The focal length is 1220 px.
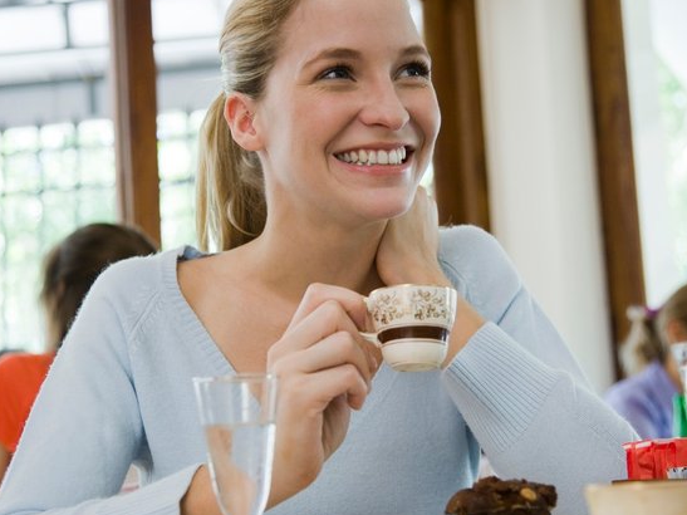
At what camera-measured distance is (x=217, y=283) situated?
168 cm

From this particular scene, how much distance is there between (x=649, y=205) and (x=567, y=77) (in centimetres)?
57

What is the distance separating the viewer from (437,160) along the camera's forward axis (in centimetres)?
439

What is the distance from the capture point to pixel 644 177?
438 centimetres

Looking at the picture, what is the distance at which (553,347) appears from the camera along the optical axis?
1714 mm

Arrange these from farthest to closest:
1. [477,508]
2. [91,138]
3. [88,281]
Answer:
[91,138]
[88,281]
[477,508]

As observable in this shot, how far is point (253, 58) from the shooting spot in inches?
66.2

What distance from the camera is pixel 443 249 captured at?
1798 millimetres

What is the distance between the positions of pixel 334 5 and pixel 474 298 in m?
0.45

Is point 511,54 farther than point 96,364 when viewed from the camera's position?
Yes

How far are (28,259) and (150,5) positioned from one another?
87cm

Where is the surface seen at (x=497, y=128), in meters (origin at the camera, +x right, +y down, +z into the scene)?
(0.55, -0.46, 4.34)

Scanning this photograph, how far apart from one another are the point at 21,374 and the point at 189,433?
4.26ft

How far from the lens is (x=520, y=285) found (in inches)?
70.5

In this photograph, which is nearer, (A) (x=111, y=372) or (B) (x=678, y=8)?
(A) (x=111, y=372)

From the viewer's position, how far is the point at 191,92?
12.8 feet

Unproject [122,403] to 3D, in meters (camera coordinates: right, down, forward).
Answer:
(-0.27, 0.18, 1.51)

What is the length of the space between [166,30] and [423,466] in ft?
8.60

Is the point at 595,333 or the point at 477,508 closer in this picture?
the point at 477,508

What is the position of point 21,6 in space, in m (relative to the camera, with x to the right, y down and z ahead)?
(-0.98, -0.77, 3.79)

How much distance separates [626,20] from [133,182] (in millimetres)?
1877

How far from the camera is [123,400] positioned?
1.51 metres

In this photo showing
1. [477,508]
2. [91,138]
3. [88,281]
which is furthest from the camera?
[91,138]
